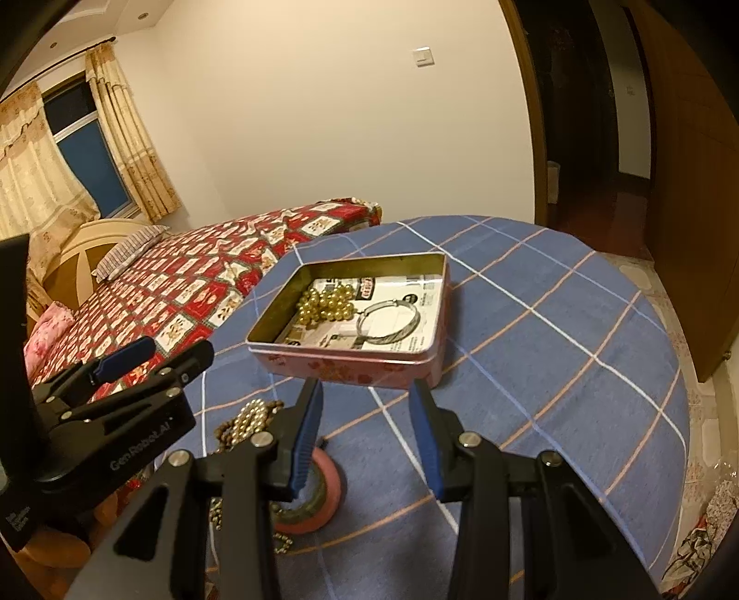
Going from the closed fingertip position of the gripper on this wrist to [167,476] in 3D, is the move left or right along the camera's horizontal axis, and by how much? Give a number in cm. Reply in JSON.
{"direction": "left", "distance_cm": 5.4}

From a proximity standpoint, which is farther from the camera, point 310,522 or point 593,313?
point 593,313

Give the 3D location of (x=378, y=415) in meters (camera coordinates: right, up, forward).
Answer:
(0.014, -0.086, 0.230)

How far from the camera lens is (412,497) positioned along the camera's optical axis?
0.167 metres

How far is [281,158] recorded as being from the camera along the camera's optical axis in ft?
5.357

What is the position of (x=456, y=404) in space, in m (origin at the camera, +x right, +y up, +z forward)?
(0.078, -0.073, 0.215)

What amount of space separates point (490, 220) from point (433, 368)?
30.9cm

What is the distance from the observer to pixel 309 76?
115.2cm

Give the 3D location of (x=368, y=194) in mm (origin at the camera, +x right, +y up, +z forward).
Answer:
(42, 718, 1581)

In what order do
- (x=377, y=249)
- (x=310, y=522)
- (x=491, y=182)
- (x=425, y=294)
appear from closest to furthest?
(x=310, y=522)
(x=425, y=294)
(x=377, y=249)
(x=491, y=182)

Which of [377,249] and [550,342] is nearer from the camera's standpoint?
[550,342]

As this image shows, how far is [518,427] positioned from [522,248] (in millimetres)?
253

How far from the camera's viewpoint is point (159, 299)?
636 millimetres

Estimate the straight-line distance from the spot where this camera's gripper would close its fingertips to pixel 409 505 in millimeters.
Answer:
107

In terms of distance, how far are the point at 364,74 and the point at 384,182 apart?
0.648 metres

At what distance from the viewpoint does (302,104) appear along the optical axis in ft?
4.260

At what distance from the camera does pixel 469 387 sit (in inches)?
8.79

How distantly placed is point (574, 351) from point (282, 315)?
331 mm

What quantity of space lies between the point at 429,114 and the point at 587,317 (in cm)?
131.1

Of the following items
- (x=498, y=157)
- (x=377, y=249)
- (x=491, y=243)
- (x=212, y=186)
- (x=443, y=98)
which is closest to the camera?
(x=491, y=243)

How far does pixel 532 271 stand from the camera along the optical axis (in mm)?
297

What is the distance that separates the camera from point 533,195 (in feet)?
3.738

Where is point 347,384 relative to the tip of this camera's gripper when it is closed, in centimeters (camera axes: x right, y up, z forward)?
(-1.4, -3.0, 13.6)

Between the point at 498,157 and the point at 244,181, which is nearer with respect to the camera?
the point at 498,157

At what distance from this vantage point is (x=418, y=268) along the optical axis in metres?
0.333

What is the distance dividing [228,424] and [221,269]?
0.421 m

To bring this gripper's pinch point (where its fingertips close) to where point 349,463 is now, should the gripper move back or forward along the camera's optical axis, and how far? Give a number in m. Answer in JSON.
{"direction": "forward", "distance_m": 0.074}
